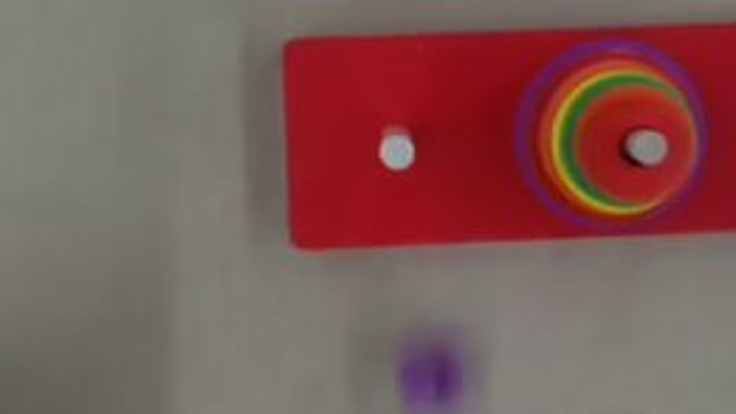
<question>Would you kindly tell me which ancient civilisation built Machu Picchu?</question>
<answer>The Inca</answer>
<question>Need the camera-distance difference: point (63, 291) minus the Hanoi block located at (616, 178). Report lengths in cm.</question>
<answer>About 6 cm</answer>
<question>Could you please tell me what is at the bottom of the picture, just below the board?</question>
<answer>A small, blurry purple object</answer>
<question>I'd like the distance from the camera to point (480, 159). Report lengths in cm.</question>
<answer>About 35 cm</answer>
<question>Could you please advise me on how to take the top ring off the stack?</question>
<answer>Grip it gently by its sides and lift it straight up until it clears the peg.</answer>
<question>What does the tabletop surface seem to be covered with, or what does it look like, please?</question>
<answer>A plain, greyish, smooth-looking surface</answer>
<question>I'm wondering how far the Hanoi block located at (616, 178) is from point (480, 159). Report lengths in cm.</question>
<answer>About 5 cm</answer>
